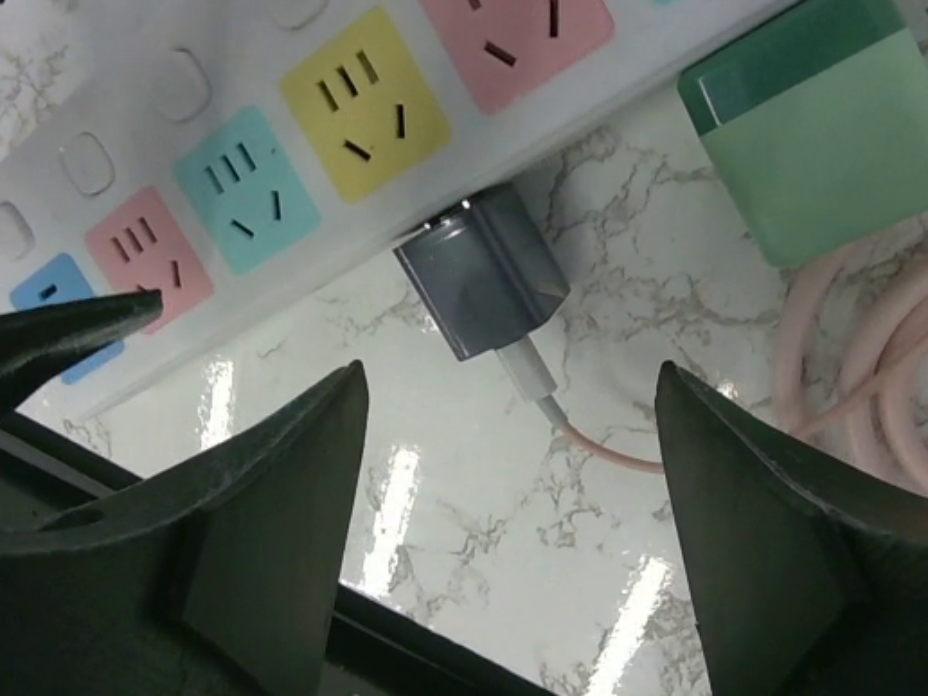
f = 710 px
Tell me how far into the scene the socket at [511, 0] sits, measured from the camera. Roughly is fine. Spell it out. one hundred forty-four millimetres
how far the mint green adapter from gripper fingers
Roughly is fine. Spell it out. seventy-nine millimetres
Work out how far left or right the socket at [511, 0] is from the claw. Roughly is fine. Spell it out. one millimetre right
